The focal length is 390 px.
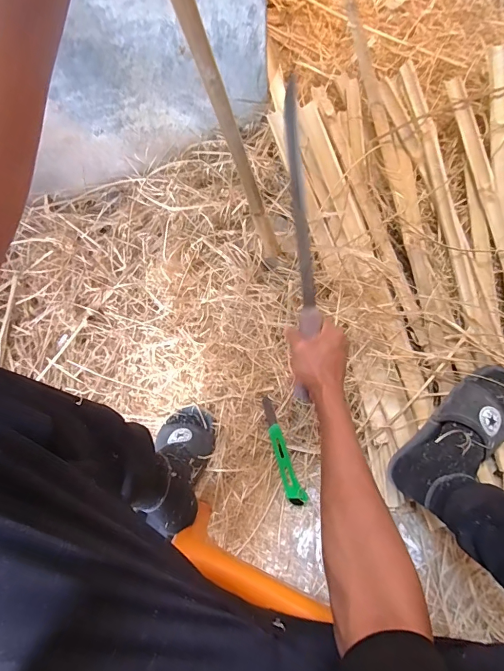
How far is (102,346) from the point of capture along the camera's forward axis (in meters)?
0.801

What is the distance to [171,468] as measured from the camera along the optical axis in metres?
0.551

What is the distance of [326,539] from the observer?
1.215 ft

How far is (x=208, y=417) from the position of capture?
0.712 m

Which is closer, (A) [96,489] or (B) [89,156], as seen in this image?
(A) [96,489]

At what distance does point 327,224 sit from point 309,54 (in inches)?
25.31

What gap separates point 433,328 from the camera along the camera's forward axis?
0.674 metres

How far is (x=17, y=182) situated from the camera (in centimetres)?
17.3

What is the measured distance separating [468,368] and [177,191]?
0.653m

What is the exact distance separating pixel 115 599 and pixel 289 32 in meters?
1.339

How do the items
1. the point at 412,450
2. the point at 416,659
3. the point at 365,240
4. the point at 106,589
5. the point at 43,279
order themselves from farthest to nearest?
the point at 43,279 → the point at 365,240 → the point at 412,450 → the point at 106,589 → the point at 416,659

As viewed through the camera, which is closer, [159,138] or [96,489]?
[96,489]

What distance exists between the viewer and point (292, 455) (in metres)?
0.700

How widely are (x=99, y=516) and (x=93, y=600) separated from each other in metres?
0.052

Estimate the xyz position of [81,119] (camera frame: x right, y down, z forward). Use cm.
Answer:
(-31.3, -39.8, 71.1)

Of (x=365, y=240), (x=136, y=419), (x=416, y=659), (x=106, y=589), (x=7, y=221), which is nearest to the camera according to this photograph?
(x=7, y=221)

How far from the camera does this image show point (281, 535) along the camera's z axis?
26.63 inches

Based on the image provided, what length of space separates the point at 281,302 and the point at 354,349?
0.157 metres

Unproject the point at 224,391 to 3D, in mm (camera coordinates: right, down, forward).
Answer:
(-51, 105, 724)

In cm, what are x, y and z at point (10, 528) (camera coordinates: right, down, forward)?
(-14.7, 11.8, 23.6)

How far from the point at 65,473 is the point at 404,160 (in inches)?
29.43

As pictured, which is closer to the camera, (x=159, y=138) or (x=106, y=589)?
(x=106, y=589)

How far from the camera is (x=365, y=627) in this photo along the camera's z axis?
0.307 m
